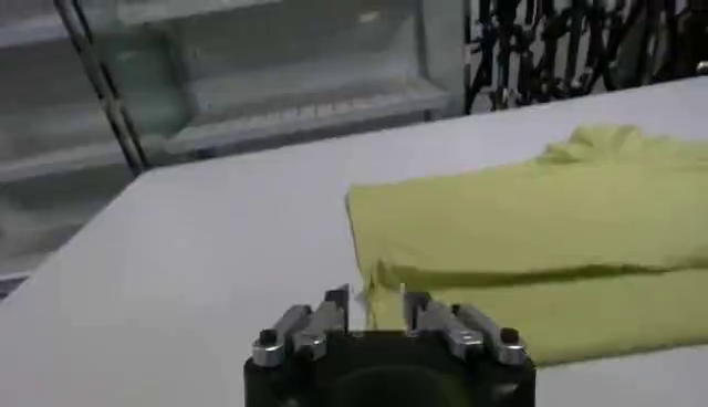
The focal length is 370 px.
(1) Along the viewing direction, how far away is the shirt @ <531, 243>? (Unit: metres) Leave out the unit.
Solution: 0.349
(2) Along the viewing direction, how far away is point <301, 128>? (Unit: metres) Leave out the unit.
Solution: 1.122
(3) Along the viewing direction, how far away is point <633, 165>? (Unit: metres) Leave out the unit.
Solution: 0.450
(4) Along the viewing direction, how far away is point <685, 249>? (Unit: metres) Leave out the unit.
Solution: 0.313
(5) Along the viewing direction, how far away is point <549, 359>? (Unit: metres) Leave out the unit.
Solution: 0.241
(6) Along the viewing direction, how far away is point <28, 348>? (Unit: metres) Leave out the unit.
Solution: 0.321
